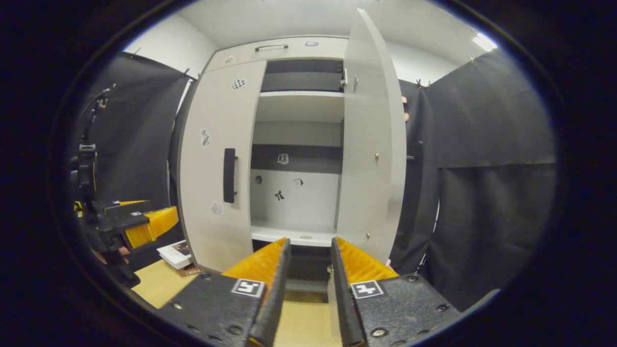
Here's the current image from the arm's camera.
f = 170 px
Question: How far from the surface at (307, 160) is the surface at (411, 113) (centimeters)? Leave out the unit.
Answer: 75.8

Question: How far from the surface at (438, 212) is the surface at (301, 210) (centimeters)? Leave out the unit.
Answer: 89.4

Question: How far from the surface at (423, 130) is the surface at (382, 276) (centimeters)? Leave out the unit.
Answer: 102.9

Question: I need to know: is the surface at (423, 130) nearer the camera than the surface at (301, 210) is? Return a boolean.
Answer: False

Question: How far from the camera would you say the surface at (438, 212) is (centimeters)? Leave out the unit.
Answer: 77.2

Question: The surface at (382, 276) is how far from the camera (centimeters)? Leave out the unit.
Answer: 7.2

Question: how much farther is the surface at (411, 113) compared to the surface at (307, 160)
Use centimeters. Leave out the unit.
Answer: 24.1

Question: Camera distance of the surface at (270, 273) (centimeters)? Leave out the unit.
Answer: 7.8

